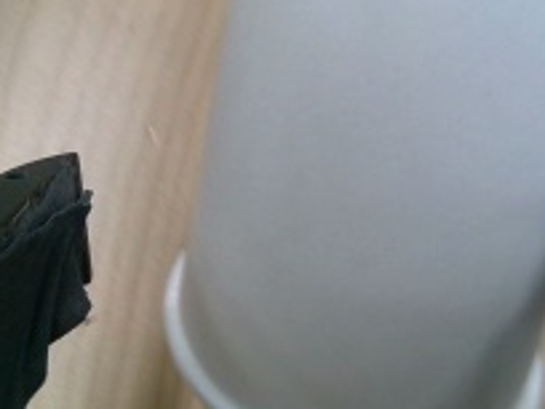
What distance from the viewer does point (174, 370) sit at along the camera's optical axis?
162 millimetres

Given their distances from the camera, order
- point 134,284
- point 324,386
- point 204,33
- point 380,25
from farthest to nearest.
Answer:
point 204,33 → point 134,284 → point 324,386 → point 380,25

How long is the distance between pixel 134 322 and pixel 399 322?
0.363 ft

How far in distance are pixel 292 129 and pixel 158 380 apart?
0.118 metres

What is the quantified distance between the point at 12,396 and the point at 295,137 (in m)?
0.050

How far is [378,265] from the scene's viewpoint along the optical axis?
66 millimetres

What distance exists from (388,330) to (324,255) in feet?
0.042

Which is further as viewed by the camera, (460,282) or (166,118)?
(166,118)

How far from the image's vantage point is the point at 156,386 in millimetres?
160

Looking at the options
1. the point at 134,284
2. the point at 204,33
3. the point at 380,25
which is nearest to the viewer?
the point at 380,25

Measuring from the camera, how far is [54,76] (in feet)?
0.604

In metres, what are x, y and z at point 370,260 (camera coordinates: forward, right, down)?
(0.065, 0.011, 0.006)

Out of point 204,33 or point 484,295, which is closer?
point 484,295

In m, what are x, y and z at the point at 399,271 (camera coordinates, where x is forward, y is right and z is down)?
(0.065, 0.014, 0.007)

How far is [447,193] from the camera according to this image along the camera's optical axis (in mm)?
61

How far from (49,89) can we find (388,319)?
14.9 centimetres

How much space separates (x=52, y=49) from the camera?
7.36 inches

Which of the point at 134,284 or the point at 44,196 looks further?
the point at 134,284

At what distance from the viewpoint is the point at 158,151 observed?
0.182 metres

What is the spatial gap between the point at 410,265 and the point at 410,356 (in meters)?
0.014

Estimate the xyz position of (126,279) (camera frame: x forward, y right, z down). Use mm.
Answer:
(168, -42, 21)

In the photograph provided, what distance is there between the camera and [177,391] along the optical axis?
160mm

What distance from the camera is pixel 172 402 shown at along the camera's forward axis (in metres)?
0.159
